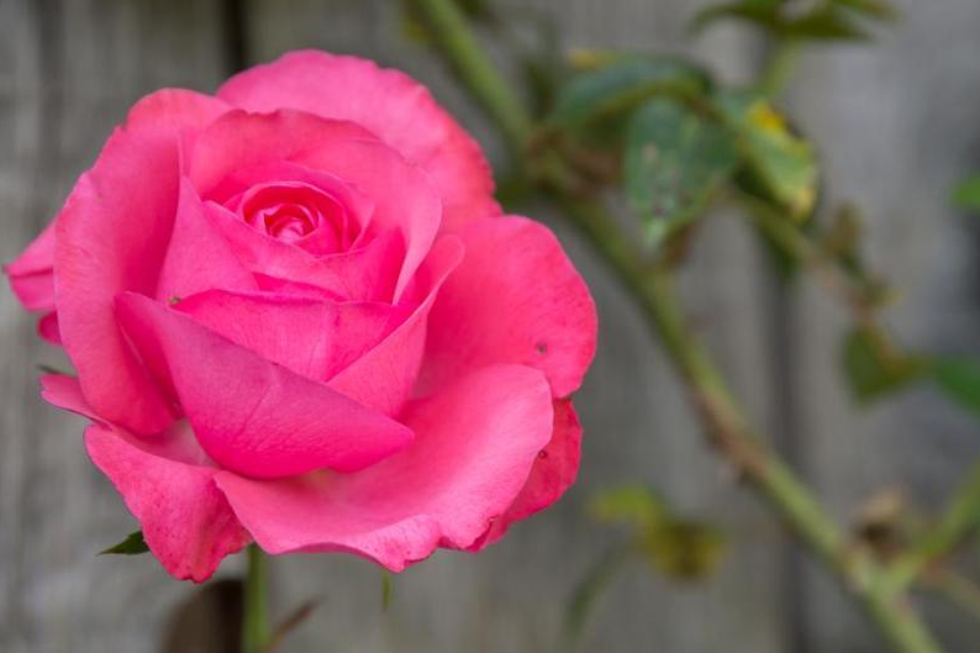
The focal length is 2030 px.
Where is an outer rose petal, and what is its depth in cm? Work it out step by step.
Location: (414, 479)
Edges: (258, 543), (549, 420)
Size in the image = √((549 − 258)² + (543 − 420)²) = 316 px
Actual size ≈ 4.9 cm
Distance from the camera = focal length × actual size ÷ size in the image = 2030 × 4.9 ÷ 316 = 31.5 cm
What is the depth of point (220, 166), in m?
0.33
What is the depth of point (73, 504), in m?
0.48
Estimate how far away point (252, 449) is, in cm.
31.4
